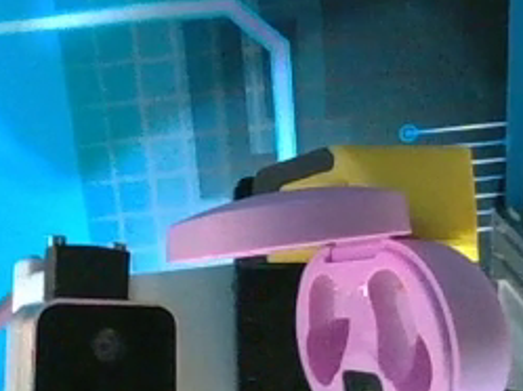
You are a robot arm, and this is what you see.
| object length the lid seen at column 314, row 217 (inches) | 1.9 |
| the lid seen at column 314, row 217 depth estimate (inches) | 5.6 |
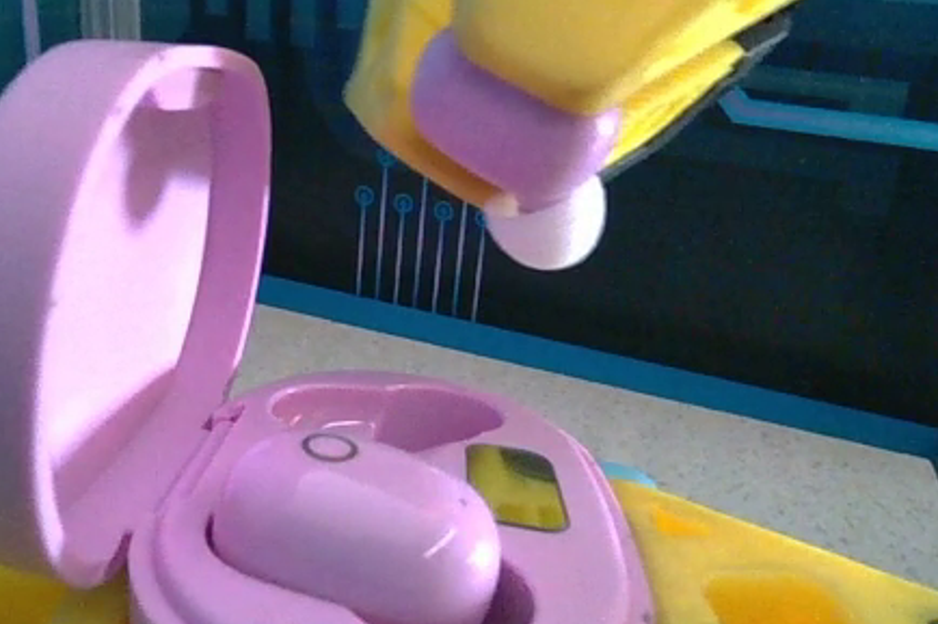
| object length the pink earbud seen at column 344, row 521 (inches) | 0.8 |
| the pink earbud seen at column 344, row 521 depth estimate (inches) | 2.3 |
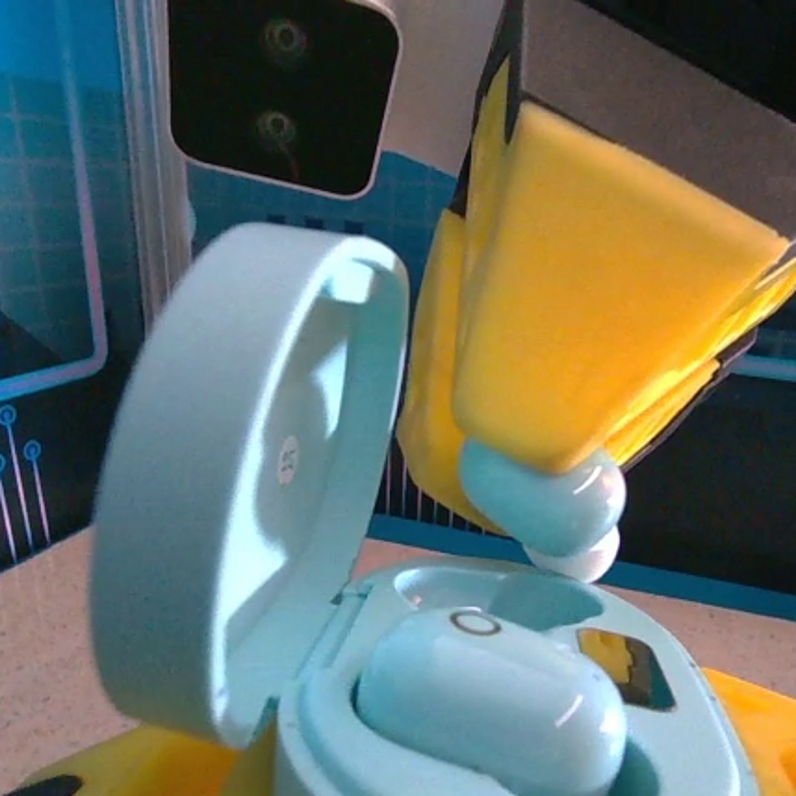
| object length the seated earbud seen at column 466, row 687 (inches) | 0.8 |
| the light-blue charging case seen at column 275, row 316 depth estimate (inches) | 1.9 |
